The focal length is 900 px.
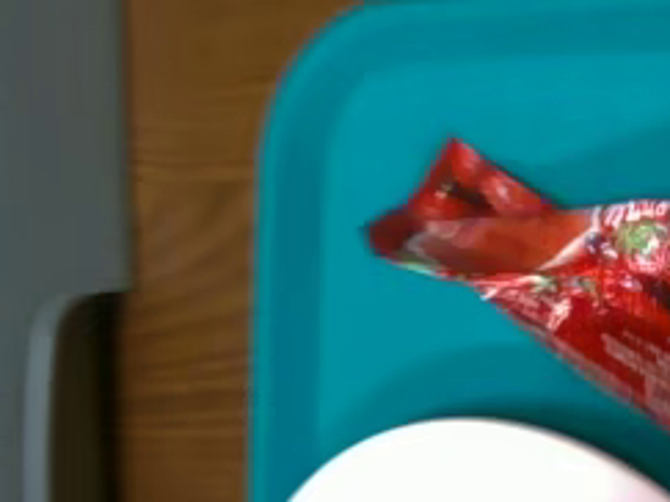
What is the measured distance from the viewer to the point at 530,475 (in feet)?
0.757

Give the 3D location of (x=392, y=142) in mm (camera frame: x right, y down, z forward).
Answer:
(18, -33, 273)

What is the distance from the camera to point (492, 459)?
0.236 m

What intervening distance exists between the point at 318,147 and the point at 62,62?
0.103 m

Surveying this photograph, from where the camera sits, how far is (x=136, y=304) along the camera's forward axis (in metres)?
0.349

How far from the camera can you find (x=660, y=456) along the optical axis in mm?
219

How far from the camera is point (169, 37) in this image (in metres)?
0.336

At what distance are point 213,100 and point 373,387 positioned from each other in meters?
0.115

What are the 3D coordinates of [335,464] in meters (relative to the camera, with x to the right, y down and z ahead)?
(0.001, 0.061, 0.262)

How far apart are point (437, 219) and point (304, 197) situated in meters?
0.055

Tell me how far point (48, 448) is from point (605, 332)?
0.207 m

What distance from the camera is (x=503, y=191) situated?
24.0 centimetres

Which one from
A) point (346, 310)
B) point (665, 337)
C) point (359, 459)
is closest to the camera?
point (665, 337)

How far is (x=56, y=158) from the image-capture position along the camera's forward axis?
332mm

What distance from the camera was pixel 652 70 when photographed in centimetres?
22.0

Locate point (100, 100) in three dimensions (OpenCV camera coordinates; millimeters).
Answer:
(-80, -53, 343)

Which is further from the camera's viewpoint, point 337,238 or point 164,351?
point 164,351

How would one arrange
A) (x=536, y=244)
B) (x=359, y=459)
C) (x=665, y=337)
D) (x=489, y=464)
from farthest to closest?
(x=359, y=459)
(x=489, y=464)
(x=536, y=244)
(x=665, y=337)

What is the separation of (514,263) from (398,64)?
8.1cm

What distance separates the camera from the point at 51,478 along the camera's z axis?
33.2 cm

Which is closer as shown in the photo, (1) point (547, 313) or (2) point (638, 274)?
(2) point (638, 274)

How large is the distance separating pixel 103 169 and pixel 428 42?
141 millimetres
